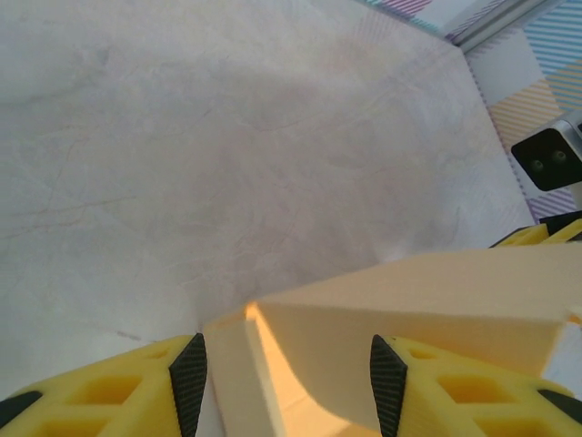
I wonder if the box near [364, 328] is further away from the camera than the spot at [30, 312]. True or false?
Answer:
False
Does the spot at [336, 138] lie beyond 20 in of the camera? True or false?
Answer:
False
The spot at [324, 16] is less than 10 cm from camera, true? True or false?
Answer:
False
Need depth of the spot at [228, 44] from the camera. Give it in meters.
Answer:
0.238 m
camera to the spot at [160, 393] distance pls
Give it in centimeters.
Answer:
6.3 cm
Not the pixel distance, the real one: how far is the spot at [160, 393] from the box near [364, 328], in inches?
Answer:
2.3 in
